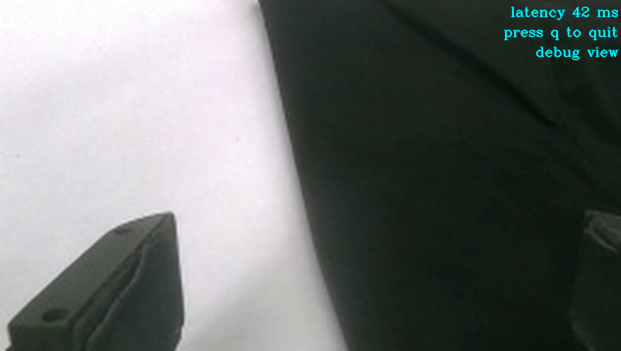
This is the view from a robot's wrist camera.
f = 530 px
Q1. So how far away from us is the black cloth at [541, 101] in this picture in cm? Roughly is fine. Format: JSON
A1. {"answer_cm": 21}

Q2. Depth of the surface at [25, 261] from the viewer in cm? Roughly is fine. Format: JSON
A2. {"answer_cm": 14}

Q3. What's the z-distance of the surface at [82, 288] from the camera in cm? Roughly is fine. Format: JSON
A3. {"answer_cm": 7}

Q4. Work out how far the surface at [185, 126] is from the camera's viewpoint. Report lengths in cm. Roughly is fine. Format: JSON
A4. {"answer_cm": 17}

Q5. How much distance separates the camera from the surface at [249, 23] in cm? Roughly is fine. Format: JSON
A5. {"answer_cm": 20}

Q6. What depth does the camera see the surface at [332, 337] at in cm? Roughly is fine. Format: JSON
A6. {"answer_cm": 14}

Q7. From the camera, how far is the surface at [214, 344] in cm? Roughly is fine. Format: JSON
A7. {"answer_cm": 14}

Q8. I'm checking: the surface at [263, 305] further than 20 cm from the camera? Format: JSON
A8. {"answer": false}

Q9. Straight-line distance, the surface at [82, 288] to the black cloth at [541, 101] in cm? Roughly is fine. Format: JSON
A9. {"answer_cm": 19}

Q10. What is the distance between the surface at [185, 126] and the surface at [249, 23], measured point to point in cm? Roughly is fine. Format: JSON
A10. {"answer_cm": 5}

